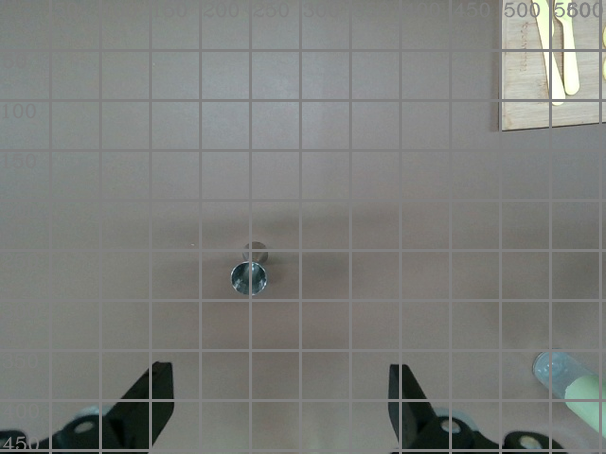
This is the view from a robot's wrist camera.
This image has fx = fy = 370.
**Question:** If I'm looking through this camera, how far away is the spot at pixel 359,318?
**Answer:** approx. 63.9 cm

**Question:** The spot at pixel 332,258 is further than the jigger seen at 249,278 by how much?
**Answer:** approx. 10.4 cm

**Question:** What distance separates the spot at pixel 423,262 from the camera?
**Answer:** approx. 62.4 cm

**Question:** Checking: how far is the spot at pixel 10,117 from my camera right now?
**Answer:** approx. 52.5 cm

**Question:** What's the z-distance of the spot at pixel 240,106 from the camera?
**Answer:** approx. 54.6 cm

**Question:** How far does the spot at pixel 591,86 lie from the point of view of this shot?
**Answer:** approx. 55.8 cm

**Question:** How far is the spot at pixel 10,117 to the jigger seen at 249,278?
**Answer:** approx. 41.6 cm

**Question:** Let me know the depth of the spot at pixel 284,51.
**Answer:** approx. 53.3 cm

